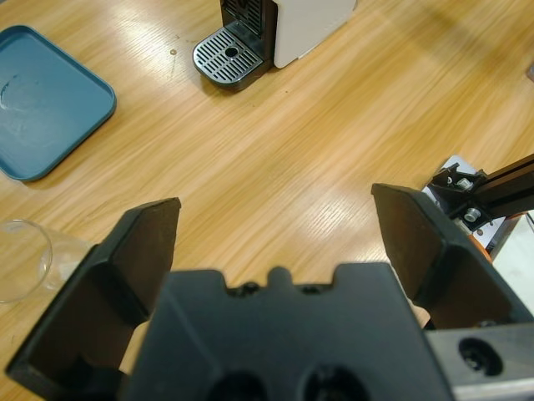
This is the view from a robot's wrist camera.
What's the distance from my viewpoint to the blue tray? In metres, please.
0.332

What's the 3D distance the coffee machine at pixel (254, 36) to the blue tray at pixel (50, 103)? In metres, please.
0.293

